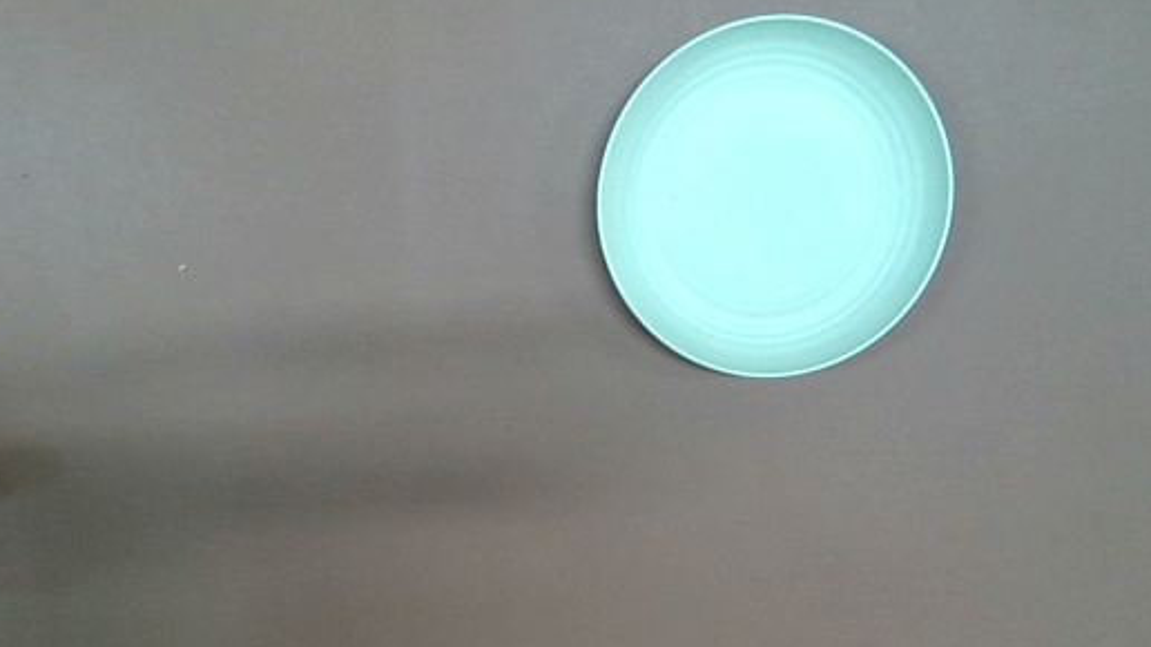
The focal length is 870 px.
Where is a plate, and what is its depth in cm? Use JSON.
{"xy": [777, 188], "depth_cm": 56.1}
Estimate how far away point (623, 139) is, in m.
0.548
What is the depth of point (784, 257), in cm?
57.0
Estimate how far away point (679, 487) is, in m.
0.615
